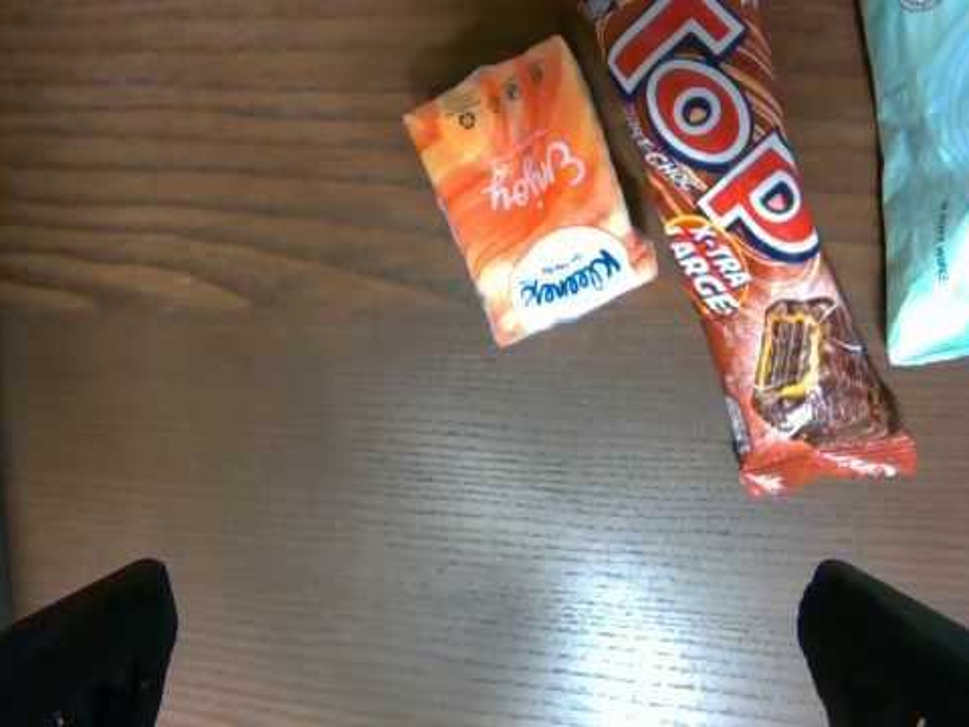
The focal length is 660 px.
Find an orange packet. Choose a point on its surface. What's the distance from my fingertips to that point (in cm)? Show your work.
Where the fingertips would meet: at (478, 596), depth ≈ 9.5 cm
Orange packet: at (509, 140), depth ≈ 18.3 cm
Ahead = object depth − fingertip depth = 18.3 − 9.5 = 8.8 cm
Right of the fingertips ≈ 0.8 cm
Down from the fingertips ≈ -9.6 cm
Total distance = √(ahead² + right² + down²) = √(8.8² + 0.8² + (-9.6)²) = 13.0 cm
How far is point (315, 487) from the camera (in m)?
0.24
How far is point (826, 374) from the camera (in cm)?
18.9
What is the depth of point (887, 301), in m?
0.19
